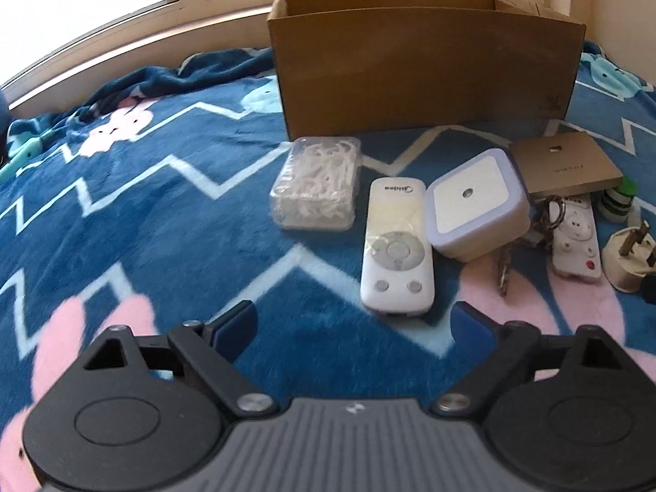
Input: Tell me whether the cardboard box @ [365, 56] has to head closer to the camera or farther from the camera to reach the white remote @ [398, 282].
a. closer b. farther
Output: a
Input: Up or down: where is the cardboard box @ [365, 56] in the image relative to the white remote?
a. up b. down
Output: a
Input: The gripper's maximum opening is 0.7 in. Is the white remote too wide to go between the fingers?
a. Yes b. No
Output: a
